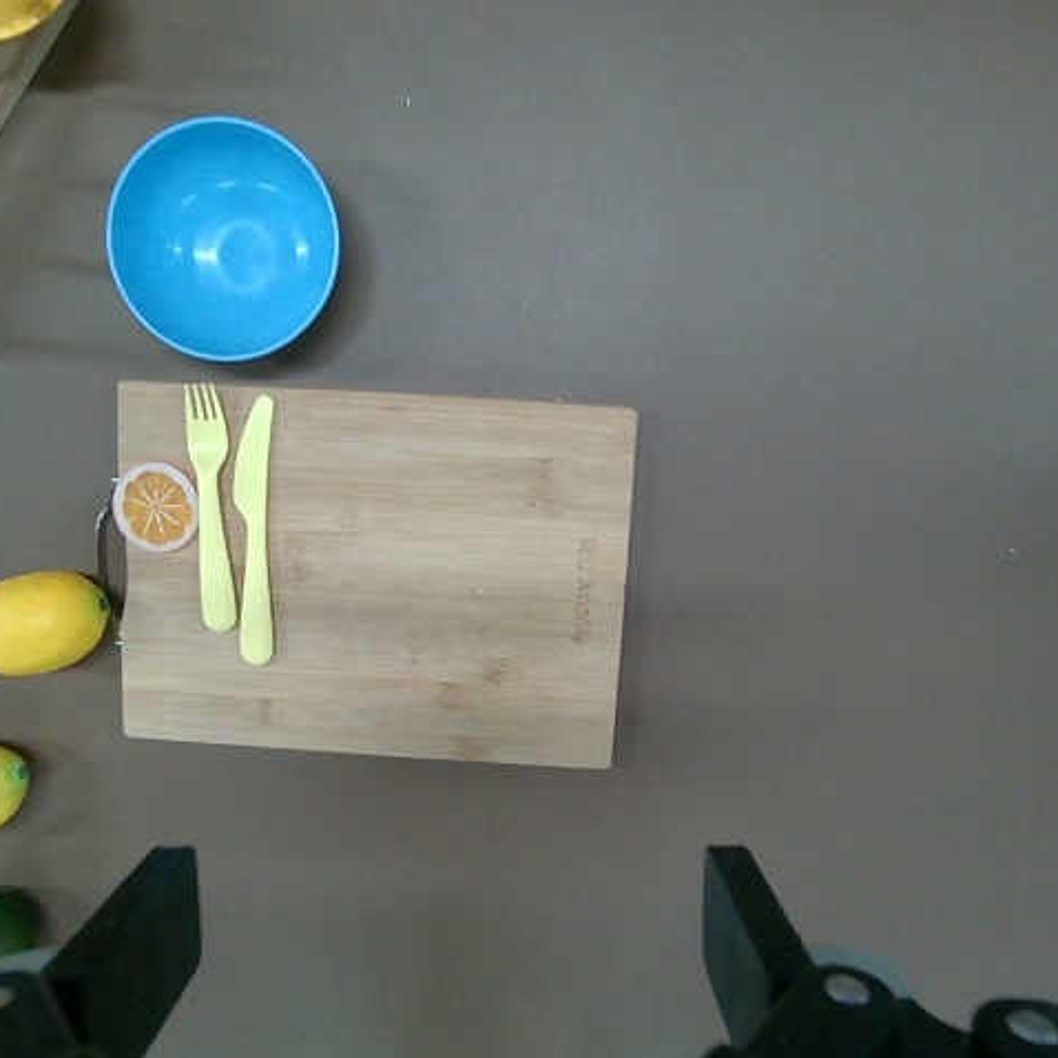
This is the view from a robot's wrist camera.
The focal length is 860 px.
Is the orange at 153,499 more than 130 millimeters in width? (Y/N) N
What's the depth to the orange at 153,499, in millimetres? 546 millimeters
